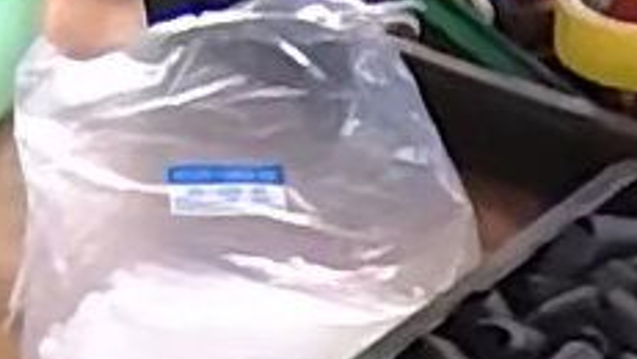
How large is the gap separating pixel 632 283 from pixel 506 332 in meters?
0.063

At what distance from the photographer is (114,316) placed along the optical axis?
0.647 metres

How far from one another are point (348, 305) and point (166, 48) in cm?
17.8

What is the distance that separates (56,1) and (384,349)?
46.5 centimetres

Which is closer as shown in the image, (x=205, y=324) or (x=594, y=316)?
(x=594, y=316)

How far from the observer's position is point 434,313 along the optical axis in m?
0.585

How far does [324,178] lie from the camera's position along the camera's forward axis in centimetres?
69.3

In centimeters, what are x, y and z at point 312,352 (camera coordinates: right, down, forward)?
(-0.2, 6.8, 62.1)

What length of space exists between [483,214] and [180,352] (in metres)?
0.183

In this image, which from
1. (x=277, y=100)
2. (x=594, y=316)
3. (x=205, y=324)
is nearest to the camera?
(x=594, y=316)

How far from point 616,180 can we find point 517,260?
72 mm

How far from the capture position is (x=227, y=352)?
627mm

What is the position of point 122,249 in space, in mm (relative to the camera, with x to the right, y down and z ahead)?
(-85, 31, 671)

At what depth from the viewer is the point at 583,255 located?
60.8 cm

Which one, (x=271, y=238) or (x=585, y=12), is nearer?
(x=271, y=238)

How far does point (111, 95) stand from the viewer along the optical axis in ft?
2.364

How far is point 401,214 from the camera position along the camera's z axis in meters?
0.683

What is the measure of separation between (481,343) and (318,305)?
93 mm

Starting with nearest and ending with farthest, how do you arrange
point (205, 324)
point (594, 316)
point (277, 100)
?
point (594, 316)
point (205, 324)
point (277, 100)

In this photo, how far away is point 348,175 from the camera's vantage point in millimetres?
695

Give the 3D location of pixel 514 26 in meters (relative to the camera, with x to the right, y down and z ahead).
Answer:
(0.106, -0.083, 0.847)

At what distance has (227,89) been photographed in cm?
70.9
